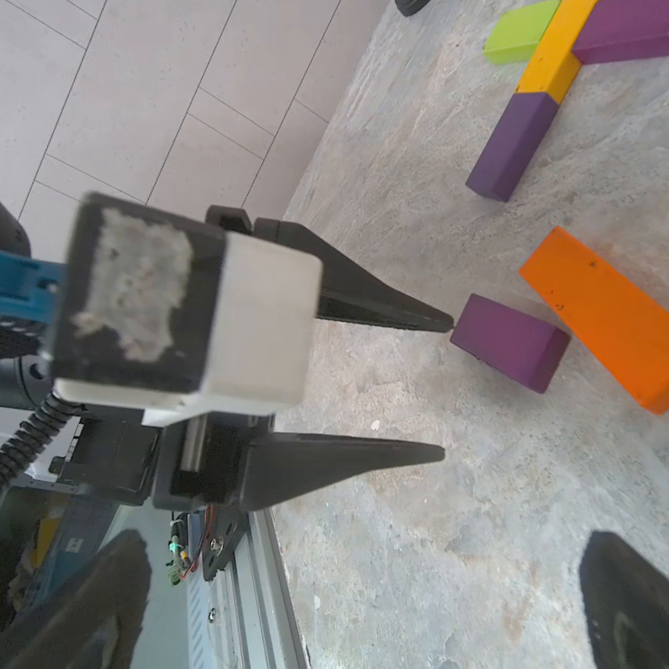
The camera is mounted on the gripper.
How far is the purple block seen at 509,339 from my fingertips?
A) 1 in
B) 12 in
C) 6 in
D) 3 in
=> C)
What's the left-right and up-down distance between where the gripper is pointing and the magenta-purple block seen at 527,118?
A) right 4 in; down 2 in
B) left 4 in; up 2 in
C) left 4 in; down 2 in
D) right 4 in; up 2 in
=> D)
camera image wise should i go up or down to be aiming at the green block seen at 513,38
A) down
B) up
=> B)
Need depth of the green block seen at 513,38 from the camera.
A) 89 in
B) 12 in
C) 46 in
D) 24 in
=> B)
